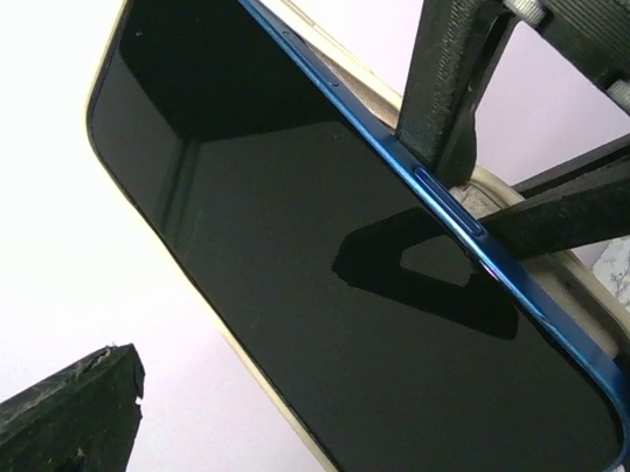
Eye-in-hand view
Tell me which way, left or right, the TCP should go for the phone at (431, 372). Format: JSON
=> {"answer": "right"}
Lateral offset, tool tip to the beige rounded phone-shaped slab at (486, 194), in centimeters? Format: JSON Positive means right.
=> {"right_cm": 2.4}
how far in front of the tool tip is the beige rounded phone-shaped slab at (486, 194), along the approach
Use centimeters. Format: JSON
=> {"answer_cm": 2.4}
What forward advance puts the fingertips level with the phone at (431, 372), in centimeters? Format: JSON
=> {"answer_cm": 0.6}
